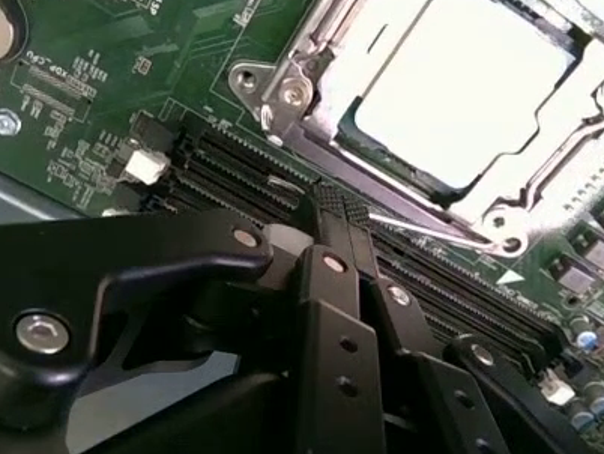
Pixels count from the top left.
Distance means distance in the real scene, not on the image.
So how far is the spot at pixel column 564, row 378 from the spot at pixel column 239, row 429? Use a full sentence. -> The spot at pixel column 564, row 378 and the spot at pixel column 239, row 429 are 15.3 centimeters apart.
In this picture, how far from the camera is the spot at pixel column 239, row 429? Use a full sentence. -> The camera is separated from the spot at pixel column 239, row 429 by 7.5 centimeters.
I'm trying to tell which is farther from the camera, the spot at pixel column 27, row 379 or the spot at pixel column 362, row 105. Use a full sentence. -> Of the spot at pixel column 27, row 379 and the spot at pixel column 362, row 105, the camera is farther from the spot at pixel column 362, row 105.
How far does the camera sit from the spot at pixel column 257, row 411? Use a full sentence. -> The spot at pixel column 257, row 411 lies at roughly 7.9 centimeters from the camera.
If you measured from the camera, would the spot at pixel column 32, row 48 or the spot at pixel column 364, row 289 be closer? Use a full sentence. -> The spot at pixel column 32, row 48 and the spot at pixel column 364, row 289 differ in depth, and the closer of them is the spot at pixel column 364, row 289.
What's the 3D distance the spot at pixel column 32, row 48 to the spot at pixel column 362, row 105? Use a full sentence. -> The distance separating the spot at pixel column 32, row 48 and the spot at pixel column 362, row 105 is roughly 8.9 centimeters.
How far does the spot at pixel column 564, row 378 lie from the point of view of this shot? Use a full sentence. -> Along the camera's viewing axis, the spot at pixel column 564, row 378 is 19.3 centimeters out.
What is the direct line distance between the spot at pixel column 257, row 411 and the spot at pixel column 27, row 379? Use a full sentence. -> Taking depth into account, the spot at pixel column 257, row 411 and the spot at pixel column 27, row 379 are 3.0 centimeters apart.
